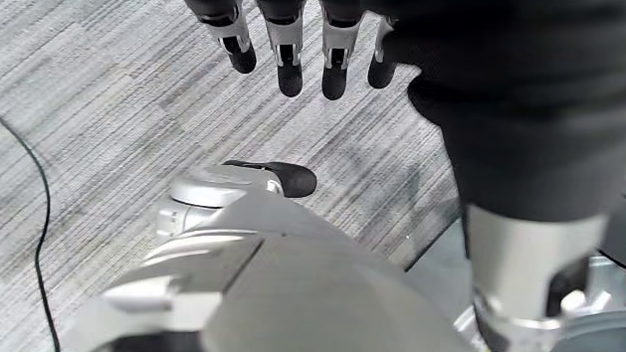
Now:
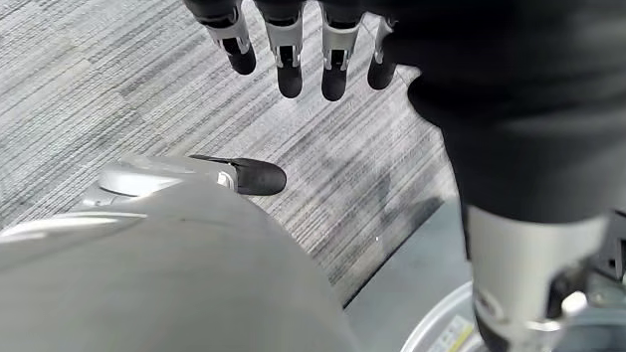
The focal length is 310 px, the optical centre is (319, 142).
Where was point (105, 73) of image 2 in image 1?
[146, 87]
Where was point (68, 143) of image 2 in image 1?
[116, 154]
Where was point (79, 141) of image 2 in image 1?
[126, 152]
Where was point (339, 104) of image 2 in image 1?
[366, 105]
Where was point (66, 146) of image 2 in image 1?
[114, 157]
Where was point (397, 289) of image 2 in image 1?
[429, 287]
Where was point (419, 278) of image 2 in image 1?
[451, 277]
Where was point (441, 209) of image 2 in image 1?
hidden
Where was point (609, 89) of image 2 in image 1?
on the gripper
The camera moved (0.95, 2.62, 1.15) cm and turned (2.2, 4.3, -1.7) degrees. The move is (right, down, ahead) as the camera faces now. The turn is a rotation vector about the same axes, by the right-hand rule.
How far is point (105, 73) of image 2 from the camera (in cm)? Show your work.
Match in image 1: (146, 87)
Lens distortion: small
Corrected for the turn = (146, 87) rotated by (-2.2, -4.3, 1.7) degrees = (117, 91)
Parallax in y = 91 - 73 = 18 px
Pixels from centre = 91 - 142 = -51 px
Depth = (focal length * move down - pixels from centre * move ahead) / parallax = (310 * 2.62 - (-51) * 1.15) / 18 = (812.2 - (-58.65)) / 18 = 870.85 / 18 = 48.4 cm
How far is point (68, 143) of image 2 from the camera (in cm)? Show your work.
Match in image 1: (116, 154)
Lens distortion: small
Corrected for the turn = (116, 154) rotated by (-2.2, -4.3, 1.7) degrees = (80, 160)
Parallax in y = 160 - 143 = 17 px
Pixels from centre = 160 - 142 = 18 px
Depth = (focal length * move down - pixels from centre * move ahead) / parallax = (310 * 2.62 - 18 * 1.15) / 17 = (812.2 - 20.7) / 17 = 791.5 / 17 = 46.6 cm
